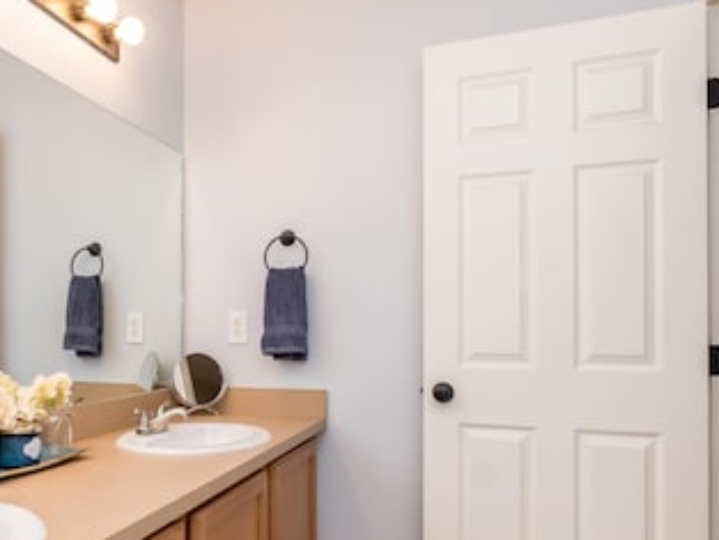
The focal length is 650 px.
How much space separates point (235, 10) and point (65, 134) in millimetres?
915

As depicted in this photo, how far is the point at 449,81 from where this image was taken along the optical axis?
211cm

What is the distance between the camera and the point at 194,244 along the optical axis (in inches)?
91.1

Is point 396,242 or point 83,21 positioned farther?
point 396,242

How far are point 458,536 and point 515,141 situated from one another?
119 cm

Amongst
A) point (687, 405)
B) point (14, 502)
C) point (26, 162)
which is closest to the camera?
point (14, 502)

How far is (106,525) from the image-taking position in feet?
3.13

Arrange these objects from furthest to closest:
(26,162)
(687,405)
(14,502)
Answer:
(687,405) > (26,162) > (14,502)

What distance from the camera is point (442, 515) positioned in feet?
6.64

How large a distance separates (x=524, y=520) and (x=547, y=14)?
1.52 m

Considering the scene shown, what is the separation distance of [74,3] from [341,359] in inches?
53.5

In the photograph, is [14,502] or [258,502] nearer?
[14,502]

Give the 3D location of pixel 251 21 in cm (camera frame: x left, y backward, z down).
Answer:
(40, -236, -89)

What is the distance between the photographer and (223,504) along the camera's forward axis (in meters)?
1.38

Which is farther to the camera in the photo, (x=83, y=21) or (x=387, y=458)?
(x=387, y=458)

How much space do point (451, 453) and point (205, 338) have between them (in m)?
0.92

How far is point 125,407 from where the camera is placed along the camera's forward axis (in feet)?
6.36

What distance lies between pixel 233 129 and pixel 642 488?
5.55 feet

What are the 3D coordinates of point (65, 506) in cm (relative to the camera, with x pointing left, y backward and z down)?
(52, -104, 42)

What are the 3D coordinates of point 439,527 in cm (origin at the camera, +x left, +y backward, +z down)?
(-23, -202, 79)

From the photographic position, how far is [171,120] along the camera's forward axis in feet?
7.49

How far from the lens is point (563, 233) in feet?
6.65

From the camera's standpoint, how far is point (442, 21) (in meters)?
2.26
